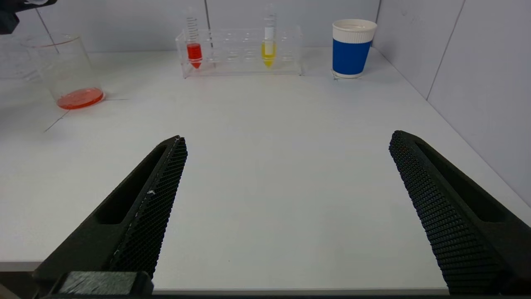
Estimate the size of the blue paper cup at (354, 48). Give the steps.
Real size ≈ 10.9 cm
Opposite edges: (354, 19), (354, 77)
Size in pixels = 77 - 19 = 58 px
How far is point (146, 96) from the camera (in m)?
0.48
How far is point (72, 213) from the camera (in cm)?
27.4
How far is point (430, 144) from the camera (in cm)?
35.1
